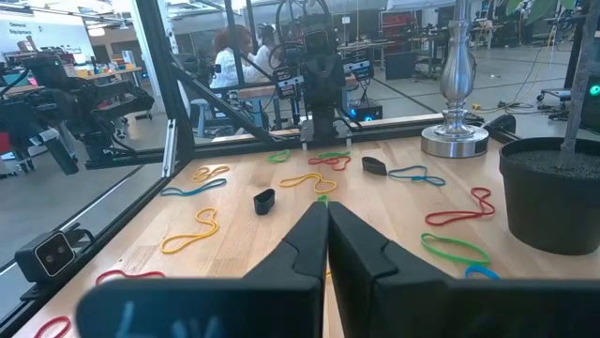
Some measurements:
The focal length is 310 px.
| the black plant pot @ x=553, y=198 sideways correction | Right 24 cm |
| forward distance from the jaw tips along the tool axis to the black plant pot @ x=553, y=198 | 17 cm |
